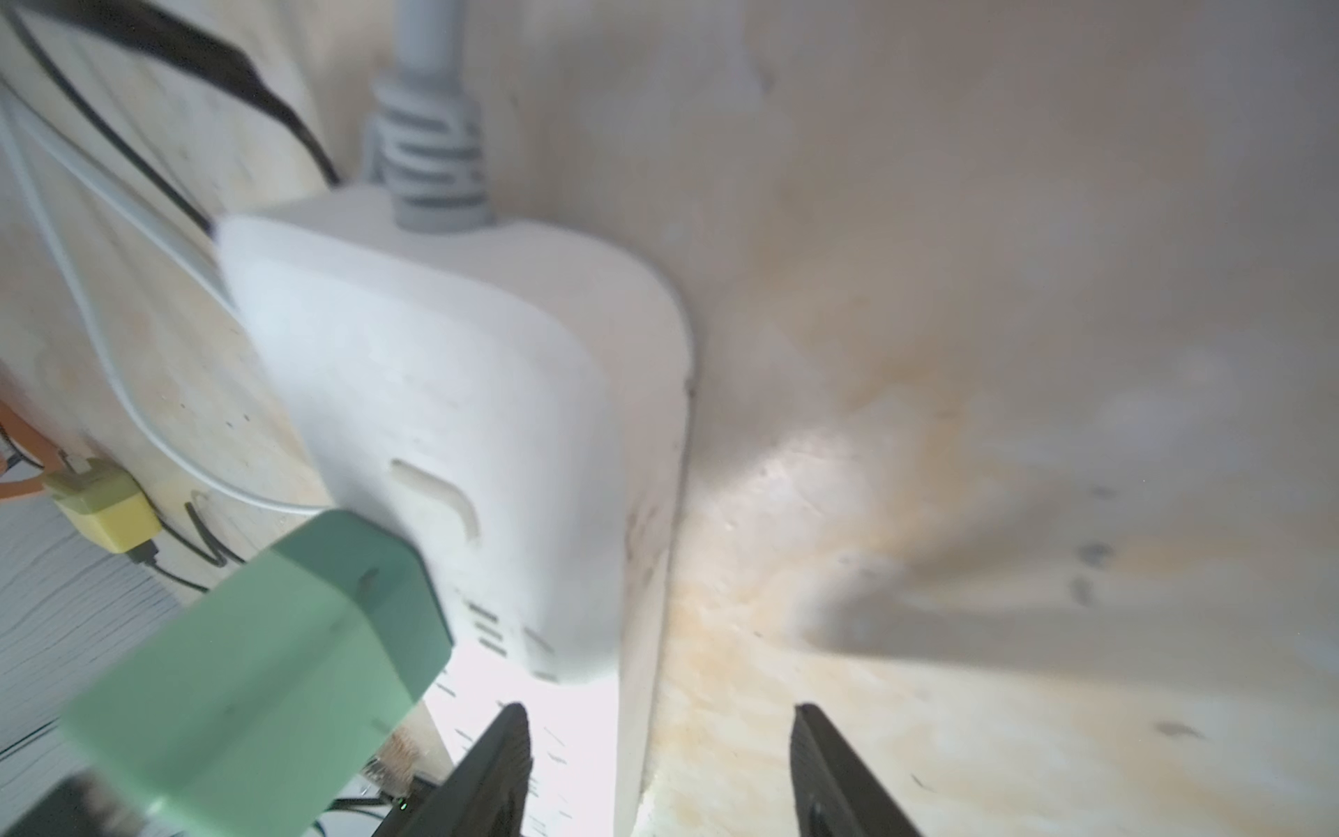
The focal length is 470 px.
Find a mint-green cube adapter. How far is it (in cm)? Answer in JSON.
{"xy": [230, 727], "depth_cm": 7.1}
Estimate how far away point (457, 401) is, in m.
0.063
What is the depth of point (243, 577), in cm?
8.5
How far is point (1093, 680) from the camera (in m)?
0.076
